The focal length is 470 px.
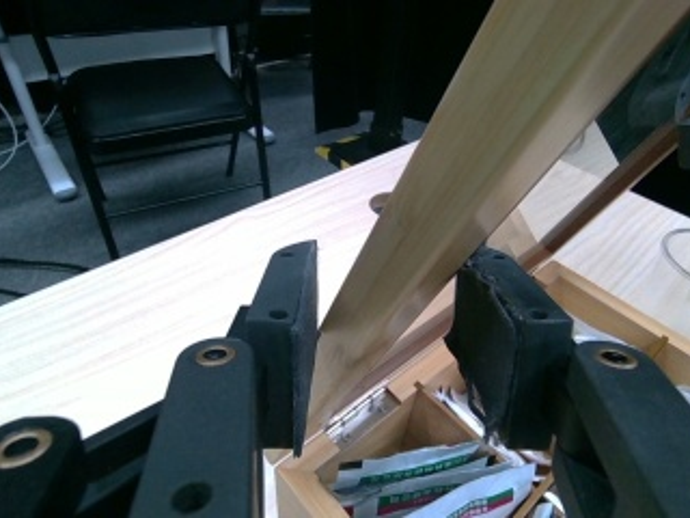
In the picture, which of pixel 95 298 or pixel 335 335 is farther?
pixel 95 298

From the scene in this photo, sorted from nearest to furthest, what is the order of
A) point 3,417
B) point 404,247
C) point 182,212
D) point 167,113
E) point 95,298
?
point 404,247
point 3,417
point 95,298
point 167,113
point 182,212

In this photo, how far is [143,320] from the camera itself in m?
0.35

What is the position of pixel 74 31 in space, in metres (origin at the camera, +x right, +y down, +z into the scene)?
(-0.553, -0.464, 0.953)

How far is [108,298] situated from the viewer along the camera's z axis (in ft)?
1.20

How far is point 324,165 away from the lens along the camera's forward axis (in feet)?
5.72

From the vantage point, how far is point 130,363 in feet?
1.06

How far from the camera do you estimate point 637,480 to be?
0.05 metres

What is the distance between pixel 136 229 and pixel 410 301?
4.806ft

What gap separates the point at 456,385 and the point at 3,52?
180.1 cm

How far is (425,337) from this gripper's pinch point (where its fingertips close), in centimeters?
14.8

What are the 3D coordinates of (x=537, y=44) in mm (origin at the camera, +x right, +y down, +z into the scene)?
(23, -26, 56)

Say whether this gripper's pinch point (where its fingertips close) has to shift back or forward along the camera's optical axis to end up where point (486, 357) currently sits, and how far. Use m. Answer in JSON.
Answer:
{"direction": "back", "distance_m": 0.031}

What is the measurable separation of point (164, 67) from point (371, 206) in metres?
1.06

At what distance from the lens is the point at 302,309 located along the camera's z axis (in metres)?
0.08

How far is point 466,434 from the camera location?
218 mm

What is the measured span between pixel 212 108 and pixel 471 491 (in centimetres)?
109.1

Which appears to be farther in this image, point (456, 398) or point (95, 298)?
point (95, 298)

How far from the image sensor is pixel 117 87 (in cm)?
116.3

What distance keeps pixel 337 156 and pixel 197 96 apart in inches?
26.71

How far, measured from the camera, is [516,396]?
74mm

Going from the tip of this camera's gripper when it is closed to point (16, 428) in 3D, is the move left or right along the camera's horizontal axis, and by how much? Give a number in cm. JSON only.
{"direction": "left", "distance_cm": 5.1}

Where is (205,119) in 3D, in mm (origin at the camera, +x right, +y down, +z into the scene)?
(-327, -327, 1101)

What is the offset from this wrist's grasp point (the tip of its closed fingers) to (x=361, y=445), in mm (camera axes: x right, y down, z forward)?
(-3, 80, 105)

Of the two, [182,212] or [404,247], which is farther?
[182,212]

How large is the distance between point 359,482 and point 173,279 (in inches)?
10.02

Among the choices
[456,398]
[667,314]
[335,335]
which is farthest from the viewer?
[667,314]
